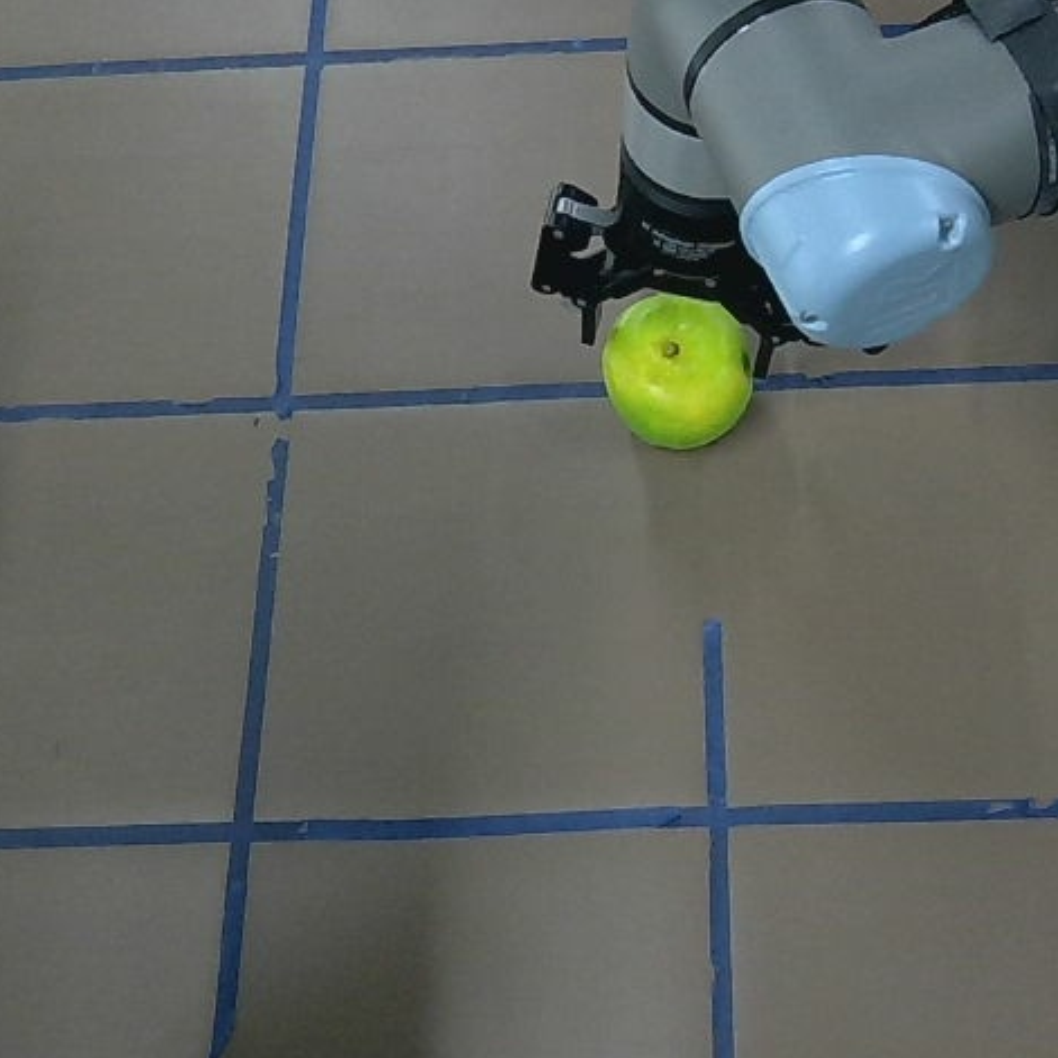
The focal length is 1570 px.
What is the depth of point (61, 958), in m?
0.77
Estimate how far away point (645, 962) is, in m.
0.76
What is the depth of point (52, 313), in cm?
93.1
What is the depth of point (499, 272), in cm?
91.9
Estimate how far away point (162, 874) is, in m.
0.79
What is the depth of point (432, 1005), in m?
0.76
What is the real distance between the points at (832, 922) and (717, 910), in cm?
5.6
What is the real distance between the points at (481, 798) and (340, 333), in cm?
28.3
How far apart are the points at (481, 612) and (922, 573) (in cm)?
23.5
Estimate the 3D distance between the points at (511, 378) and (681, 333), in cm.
12.4
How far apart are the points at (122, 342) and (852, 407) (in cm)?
42.5
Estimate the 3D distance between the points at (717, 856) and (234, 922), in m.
0.24
